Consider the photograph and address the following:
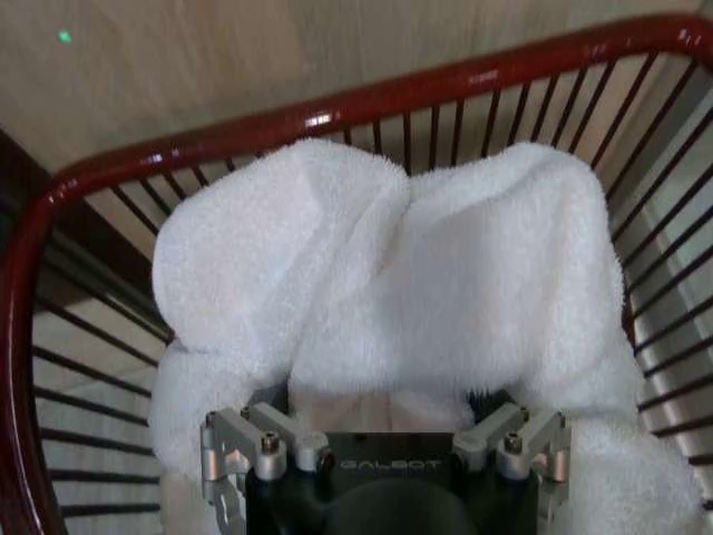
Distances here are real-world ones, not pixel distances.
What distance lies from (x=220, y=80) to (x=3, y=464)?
190 millimetres

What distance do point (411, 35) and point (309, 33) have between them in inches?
2.70

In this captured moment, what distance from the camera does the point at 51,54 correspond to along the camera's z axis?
8.10 inches

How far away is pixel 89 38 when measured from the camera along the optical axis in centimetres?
20.3

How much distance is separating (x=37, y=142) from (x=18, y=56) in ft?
0.168

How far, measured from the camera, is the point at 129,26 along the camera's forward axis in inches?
8.00

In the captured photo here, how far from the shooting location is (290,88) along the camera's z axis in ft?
0.827

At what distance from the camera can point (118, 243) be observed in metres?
0.316

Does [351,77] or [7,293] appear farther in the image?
[351,77]

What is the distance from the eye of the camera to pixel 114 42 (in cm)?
20.8

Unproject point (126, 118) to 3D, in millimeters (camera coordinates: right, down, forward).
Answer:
(-158, -78, 242)

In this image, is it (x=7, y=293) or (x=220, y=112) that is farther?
(x=220, y=112)

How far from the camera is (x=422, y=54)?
254 millimetres

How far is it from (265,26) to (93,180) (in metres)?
0.125

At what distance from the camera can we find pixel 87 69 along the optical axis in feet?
0.706

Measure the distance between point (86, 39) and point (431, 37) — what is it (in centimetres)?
20.9

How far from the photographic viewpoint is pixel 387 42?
0.243 metres

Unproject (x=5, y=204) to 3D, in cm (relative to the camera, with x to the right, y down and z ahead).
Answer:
(-25.0, -3.6, 25.2)

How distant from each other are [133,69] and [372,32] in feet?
0.493

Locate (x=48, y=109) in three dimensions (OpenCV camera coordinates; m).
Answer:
(-0.198, -0.077, 0.227)
